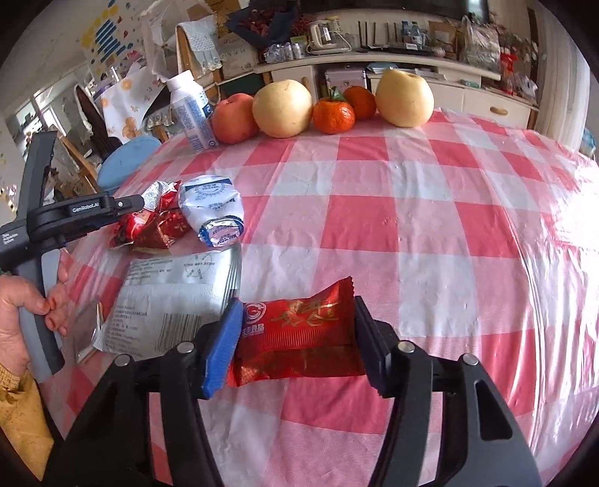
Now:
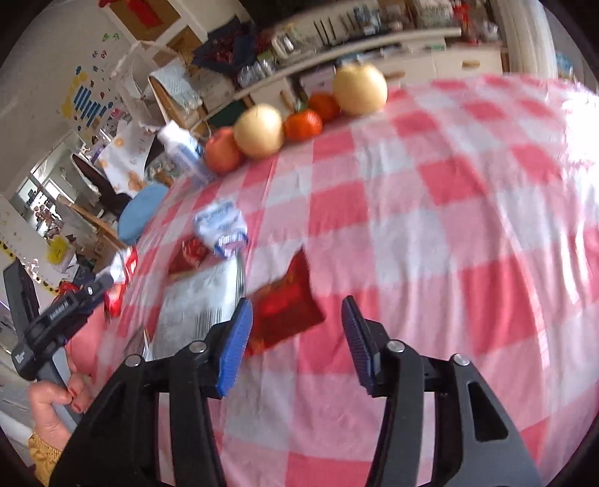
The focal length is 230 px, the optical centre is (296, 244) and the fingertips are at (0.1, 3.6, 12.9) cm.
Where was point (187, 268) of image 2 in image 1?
[159, 245]
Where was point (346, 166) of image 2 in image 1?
[377, 176]
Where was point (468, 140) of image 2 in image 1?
[507, 191]
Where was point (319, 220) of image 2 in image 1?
[337, 231]
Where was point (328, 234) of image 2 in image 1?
[346, 253]
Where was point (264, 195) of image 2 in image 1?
[270, 180]
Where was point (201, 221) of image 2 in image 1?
[189, 191]
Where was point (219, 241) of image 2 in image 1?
[208, 222]
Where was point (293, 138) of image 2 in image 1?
[318, 126]
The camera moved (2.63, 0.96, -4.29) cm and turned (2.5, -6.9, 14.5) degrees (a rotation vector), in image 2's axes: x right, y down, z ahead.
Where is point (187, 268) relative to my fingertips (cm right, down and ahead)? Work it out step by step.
In image 1: (159, 245)
Lens distortion: too large to triangulate
Depth ≈ 22.8 cm
Right of the camera ≈ -11.7 cm
Down from the camera ≈ 2.6 cm
Offset = (right, down, depth) − fingertips = (-11.7, 2.6, 22.8) − (0.1, 3.6, 12.9) = (-11.8, -1.0, 9.9) cm
Would the fingertips close on that exact spot? no
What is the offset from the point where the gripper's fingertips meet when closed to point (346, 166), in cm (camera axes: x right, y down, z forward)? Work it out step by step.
In image 1: (377, 176)
Lens distortion: small
Without the rotation = (377, 176) rotated by (-2.5, 6.9, -14.5) degrees = (388, 162)
Parallax in x = 388 − 346 = 42 px
Pixels from centre = 388 − 296 = 92 px
Depth = (focal length × move right − pixels from centre × move ahead) / parallax = (230 × 2.63 − 92 × (-4.29)) / 42 = (604.9 − (-394.68)) / 42 = 999.58 / 42 = 23.8 cm
Right of the camera ≈ 5.6 cm
Down from the camera ≈ -8.5 cm
Offset = (right, down, depth) − fingertips = (5.6, -8.5, 23.8) − (0.1, 3.6, 12.9) = (5.5, -12.1, 10.9) cm
Would the fingertips close on that exact spot? no
